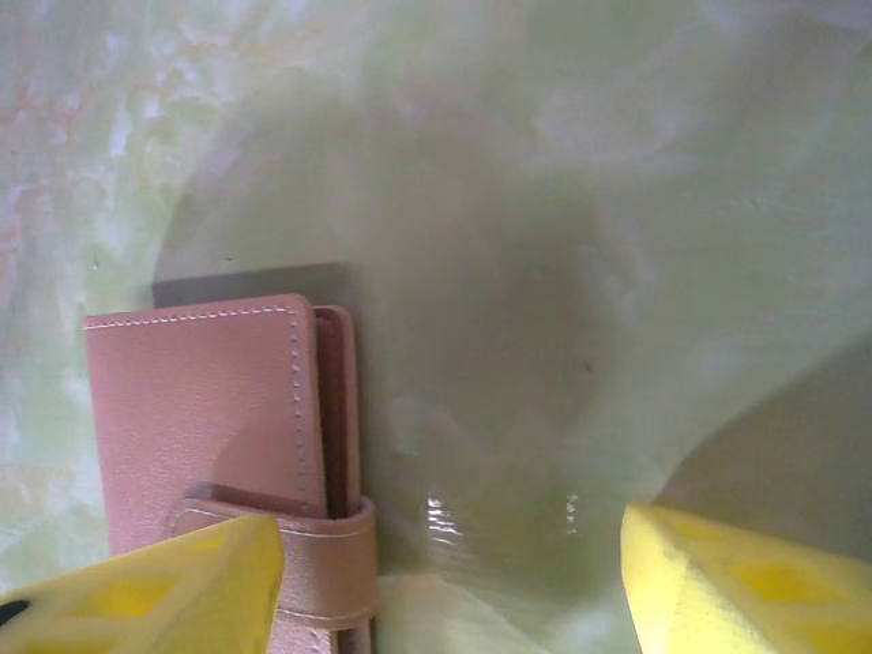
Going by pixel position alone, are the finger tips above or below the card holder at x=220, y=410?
below
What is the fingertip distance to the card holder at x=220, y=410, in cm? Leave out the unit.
5.8
